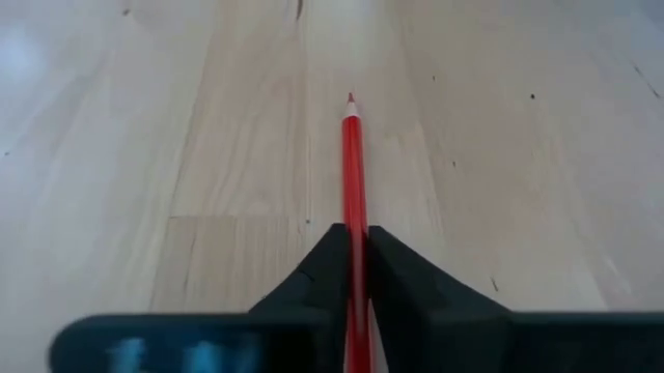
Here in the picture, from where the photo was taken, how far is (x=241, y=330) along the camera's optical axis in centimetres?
3.4

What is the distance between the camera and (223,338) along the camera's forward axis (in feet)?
0.11

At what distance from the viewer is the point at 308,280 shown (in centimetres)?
6.9

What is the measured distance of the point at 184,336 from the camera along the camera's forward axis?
1.35 inches

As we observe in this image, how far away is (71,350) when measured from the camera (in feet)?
0.12

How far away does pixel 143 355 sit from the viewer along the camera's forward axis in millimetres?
35

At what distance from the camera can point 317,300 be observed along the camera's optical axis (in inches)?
2.42

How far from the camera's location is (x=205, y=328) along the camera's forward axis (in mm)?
34

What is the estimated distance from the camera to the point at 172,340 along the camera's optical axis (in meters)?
0.03

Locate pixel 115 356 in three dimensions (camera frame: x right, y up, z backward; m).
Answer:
(-0.023, -0.018, -0.035)

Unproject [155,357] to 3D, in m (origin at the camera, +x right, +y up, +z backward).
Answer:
(-0.018, -0.018, -0.035)
